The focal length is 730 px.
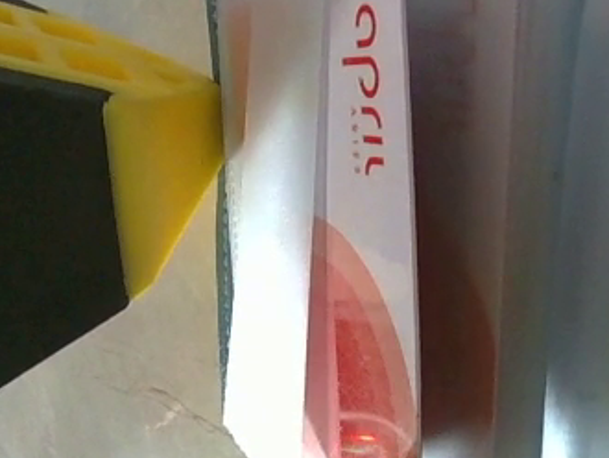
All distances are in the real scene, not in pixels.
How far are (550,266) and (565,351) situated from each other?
13 millimetres

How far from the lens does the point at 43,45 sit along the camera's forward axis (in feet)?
0.38

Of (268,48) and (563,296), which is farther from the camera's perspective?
(268,48)

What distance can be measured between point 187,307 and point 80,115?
0.250 feet

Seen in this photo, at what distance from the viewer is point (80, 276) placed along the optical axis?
0.374 feet

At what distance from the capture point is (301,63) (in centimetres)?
11.2

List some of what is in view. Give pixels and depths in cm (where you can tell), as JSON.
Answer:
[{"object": "clear pocket", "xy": [272, 120]}, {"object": "thin red-and-white plastic credit card", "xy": [368, 252], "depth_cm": 10.4}]

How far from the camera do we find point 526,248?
10.2cm

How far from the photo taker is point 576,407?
102mm

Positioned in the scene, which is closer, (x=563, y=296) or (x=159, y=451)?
(x=563, y=296)

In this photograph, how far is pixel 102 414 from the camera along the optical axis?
8.41 inches

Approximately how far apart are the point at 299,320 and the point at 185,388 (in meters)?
0.07

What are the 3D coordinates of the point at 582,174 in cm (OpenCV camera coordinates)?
(3.7, -0.7, 9.4)

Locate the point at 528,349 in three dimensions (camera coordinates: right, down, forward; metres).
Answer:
(0.034, 0.018, 0.105)

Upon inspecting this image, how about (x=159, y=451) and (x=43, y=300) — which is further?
(x=159, y=451)

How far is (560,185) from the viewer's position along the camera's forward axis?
0.10 m

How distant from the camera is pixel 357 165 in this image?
4.02 inches

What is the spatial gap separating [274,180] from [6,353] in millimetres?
48
